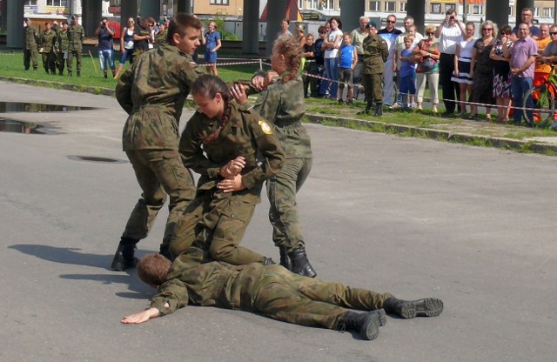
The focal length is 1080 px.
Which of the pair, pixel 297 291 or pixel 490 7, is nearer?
pixel 297 291

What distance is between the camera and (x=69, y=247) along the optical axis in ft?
29.5

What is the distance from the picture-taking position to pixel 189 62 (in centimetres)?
777

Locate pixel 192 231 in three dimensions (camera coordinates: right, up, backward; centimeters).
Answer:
(-57, -33, -713)

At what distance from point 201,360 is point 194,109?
1734 cm

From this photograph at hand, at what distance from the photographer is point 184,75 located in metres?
7.73

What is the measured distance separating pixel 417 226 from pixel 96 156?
6222mm

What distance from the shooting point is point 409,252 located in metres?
9.06

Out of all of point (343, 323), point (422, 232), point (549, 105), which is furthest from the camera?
point (549, 105)

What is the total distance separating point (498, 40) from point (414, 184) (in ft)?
24.3

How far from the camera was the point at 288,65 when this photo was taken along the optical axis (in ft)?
25.8

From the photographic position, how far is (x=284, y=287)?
668 centimetres

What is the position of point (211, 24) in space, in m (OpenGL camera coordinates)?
(-2.20, 5.09, -35.16)

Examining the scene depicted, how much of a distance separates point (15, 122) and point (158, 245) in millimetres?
11541

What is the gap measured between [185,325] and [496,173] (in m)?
8.48

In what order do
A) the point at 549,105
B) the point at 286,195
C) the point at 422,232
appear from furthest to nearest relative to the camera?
1. the point at 549,105
2. the point at 422,232
3. the point at 286,195

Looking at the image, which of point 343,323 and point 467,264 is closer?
point 343,323

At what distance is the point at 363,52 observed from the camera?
21.5 meters

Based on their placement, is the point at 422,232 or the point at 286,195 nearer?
the point at 286,195

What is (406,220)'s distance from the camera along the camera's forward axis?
10.6m

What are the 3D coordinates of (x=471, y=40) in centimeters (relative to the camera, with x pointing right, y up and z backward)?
(364, 265, -2034)

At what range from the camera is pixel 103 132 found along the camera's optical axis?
727 inches

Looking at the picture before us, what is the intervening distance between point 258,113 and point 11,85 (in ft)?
79.5
